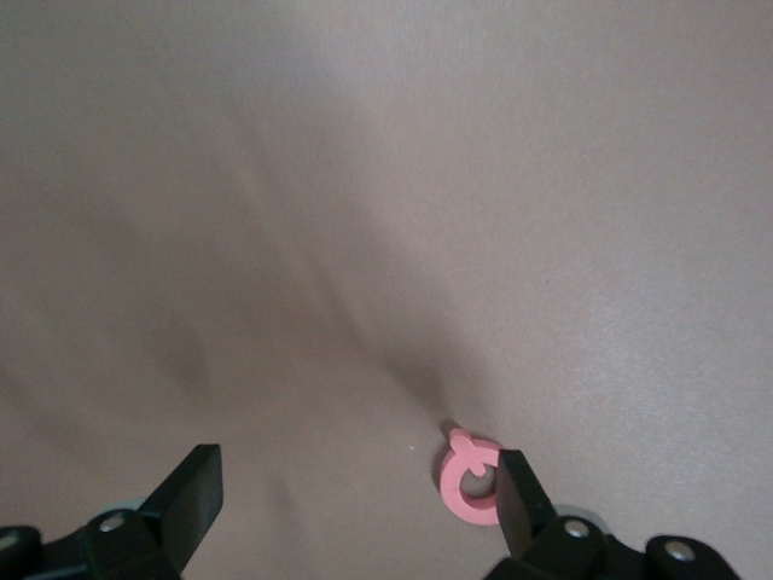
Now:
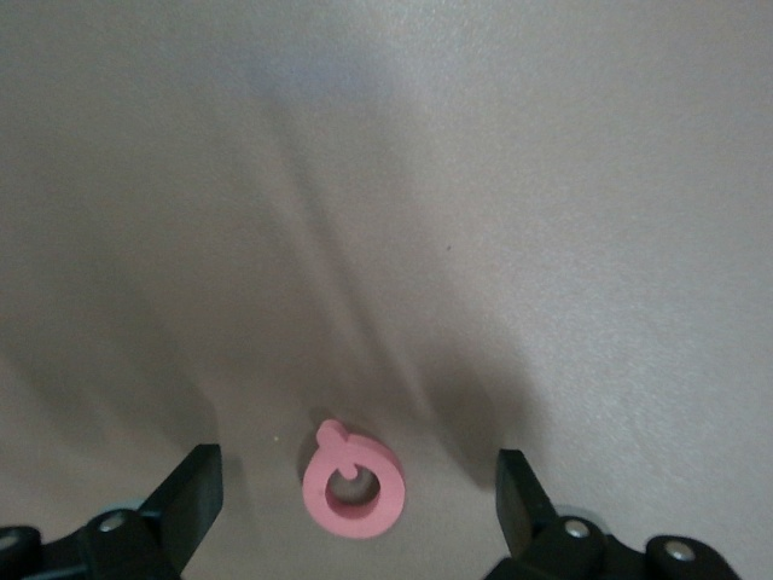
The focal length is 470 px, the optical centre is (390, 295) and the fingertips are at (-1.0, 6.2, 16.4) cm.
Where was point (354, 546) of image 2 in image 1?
[483, 532]
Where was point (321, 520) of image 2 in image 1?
[457, 511]
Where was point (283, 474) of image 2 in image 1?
[419, 476]
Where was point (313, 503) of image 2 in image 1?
[450, 498]
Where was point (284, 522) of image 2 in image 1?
[422, 517]
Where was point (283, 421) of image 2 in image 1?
[416, 433]
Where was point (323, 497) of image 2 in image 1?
[457, 492]
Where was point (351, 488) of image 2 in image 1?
[477, 484]
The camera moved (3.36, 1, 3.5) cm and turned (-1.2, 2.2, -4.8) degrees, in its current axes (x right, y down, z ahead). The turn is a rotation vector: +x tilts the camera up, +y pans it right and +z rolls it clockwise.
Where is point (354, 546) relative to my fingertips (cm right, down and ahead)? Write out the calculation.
Match in image 1: (483, 532)
Lens distortion: small
Without the rotation = (483, 532) rotated by (1.2, -2.2, 4.8) degrees = (444, 524)
Parallax in x = 444 − 354 = 90 px
Pixels from centre = 444 − 390 = 54 px
Depth = (focal length × move right − pixels from centre × move ahead) / parallax = (470 × 3.36 − 54 × 3.5) / 90 = (1579.2 − 189) / 90 = 1390.2 / 90 = 15.4 cm
Right of the camera = (x − centre x) × depth / focal length = (354 − 390) × 15.4 / 470 = -1.2 cm
Down from the camera = (y − centre y) × depth / focal length = (546 − 295) × 15.4 / 470 = 8.2 cm
Offset = (right, down, depth) − fingertips = (-1.2, 8.2, 15.4) − (-1.0, 6.2, 16.4) = (-0.2, 2.0, -1.0) cm
Would closing now pinch that exact spot? no
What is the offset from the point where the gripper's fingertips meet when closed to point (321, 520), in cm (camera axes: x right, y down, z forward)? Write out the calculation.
Match in image 1: (457, 511)
Lens distortion: small
Without the rotation = (457, 511) rotated by (1.2, -2.2, 4.8) degrees = (421, 502)
Parallax in x = 421 − 321 = 100 px
Pixels from centre = 421 − 390 = 31 px
Depth = (focal length × move right − pixels from centre × move ahead) / parallax = (470 × 3.36 − 31 × 3.5) / 100 = (1579.2 − 108.5) / 100 = 1470.7 / 100 = 14.7 cm
Right of the camera = (x − centre x) × depth / focal length = (321 − 390) × 14.7 / 470 = -2.2 cm
Down from the camera = (y − centre y) × depth / focal length = (520 − 295) × 14.7 / 470 = 7.0 cm
Offset = (right, down, depth) − fingertips = (-2.2, 7.0, 14.7) − (-1.0, 6.2, 16.4) = (-1.2, 0.8, -1.7) cm
Would closing now pinch that exact spot? yes
